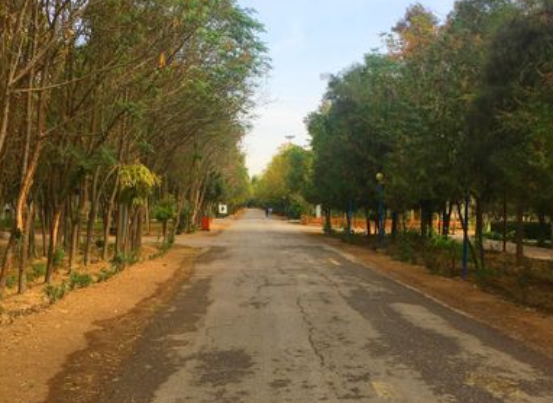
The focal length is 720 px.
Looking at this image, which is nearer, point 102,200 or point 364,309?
point 364,309

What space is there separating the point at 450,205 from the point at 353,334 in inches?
766

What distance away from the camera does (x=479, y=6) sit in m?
20.7

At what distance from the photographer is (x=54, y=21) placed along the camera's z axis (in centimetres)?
1183

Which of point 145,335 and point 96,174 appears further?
point 96,174

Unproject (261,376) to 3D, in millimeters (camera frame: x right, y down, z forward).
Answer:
(-163, 1860, 7626)

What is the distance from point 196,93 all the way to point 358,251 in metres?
13.5

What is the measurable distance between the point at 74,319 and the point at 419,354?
580 centimetres

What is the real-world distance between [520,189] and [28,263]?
14.7 meters

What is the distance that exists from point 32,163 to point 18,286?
3.14 m

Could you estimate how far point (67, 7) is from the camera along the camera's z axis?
42.8 ft

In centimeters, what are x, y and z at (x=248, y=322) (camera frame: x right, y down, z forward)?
(-45, 193, 1144)

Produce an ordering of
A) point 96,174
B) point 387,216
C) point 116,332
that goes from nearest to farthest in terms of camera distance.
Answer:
point 116,332 → point 96,174 → point 387,216

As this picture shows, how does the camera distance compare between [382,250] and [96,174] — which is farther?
[382,250]

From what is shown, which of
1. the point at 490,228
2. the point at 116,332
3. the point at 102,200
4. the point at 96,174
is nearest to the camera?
the point at 116,332

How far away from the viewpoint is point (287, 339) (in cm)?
984

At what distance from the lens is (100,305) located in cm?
1358

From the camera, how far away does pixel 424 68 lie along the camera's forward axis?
77.8 ft

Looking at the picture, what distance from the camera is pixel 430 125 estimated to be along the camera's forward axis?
21042mm

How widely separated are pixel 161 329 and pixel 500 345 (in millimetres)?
4899

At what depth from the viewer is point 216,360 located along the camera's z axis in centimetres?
849

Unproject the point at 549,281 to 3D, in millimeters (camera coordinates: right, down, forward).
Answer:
(7644, 2251, 20167)

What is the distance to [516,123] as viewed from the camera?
1448 centimetres
